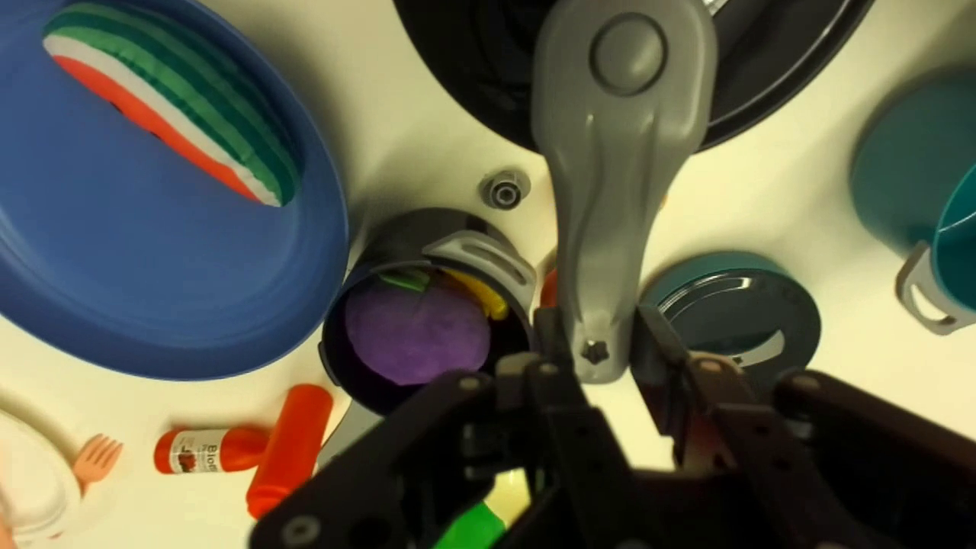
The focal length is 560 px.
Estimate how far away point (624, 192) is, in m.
0.14
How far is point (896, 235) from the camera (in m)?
0.30
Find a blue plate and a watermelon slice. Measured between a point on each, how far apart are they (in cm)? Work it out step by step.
Blue plate: at (152, 260), depth ≈ 36.4 cm
Watermelon slice: at (175, 113), depth ≈ 26.6 cm
Difference across the image ≈ 9.7 cm
Depth difference = 36.4 - 26.6 = 9.8 cm
Straight-line distance = √(difference across the image² + depth difference²) = √(9.7² + 9.8²) = 13.8 cm
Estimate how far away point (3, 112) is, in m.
0.32
